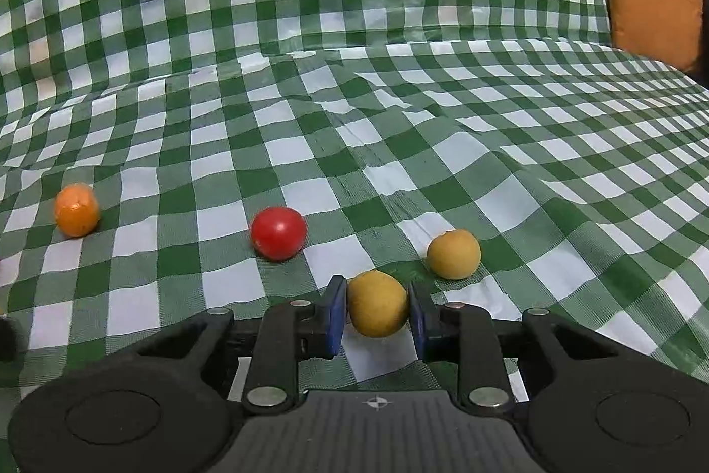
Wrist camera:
width of the yellow fruit (mm) ... 29
width of the tomato (mm) ... 31
distance from camera to the orange cushion (mm) ... 572
